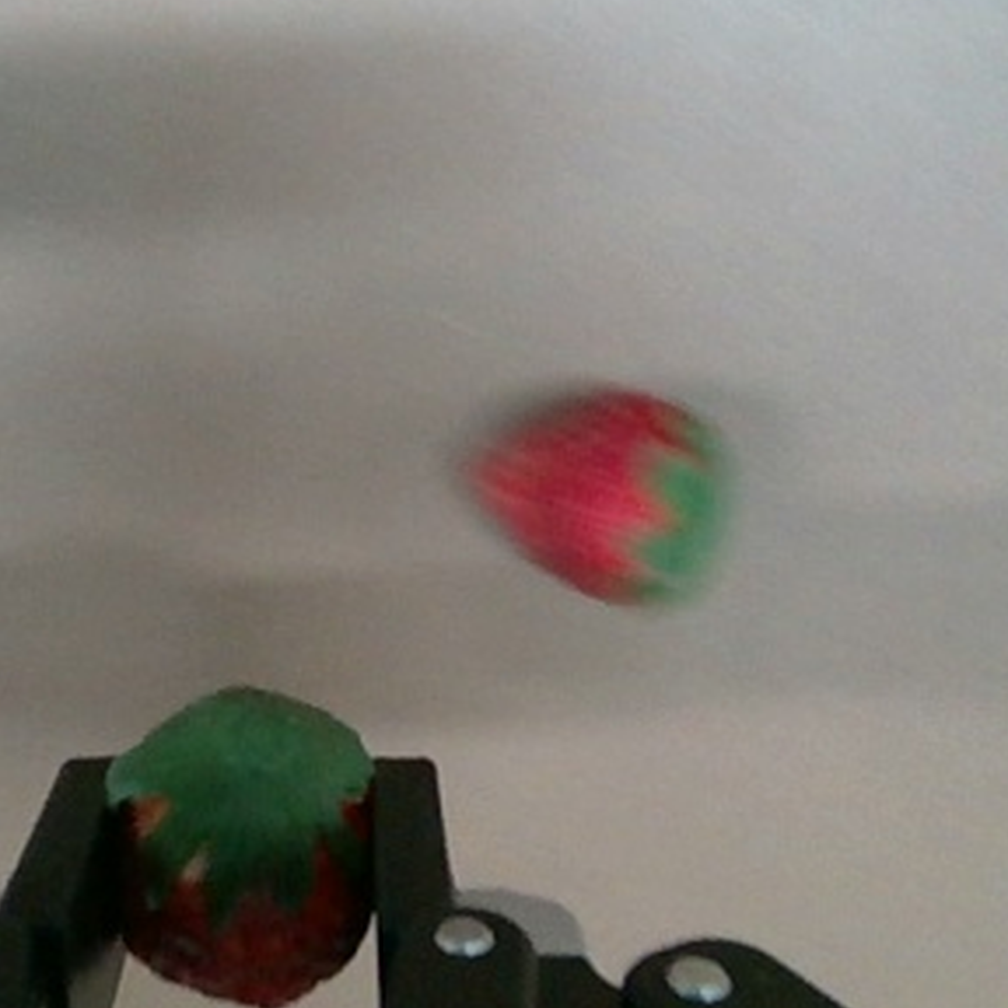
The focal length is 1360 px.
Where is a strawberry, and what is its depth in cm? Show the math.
Pixel: (246, 792)
Endpoints: (236, 998), (243, 687)
Apparent size = sqrt((243 - 236)**2 + (998 - 687)**2) = 311 px
True size ~ 3.2 cm
Depth = focal length * true size / apparent size = 1360 * 3.2 / 311 = 14.0 cm
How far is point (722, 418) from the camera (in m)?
0.212
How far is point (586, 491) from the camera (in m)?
0.200
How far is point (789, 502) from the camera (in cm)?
21.5
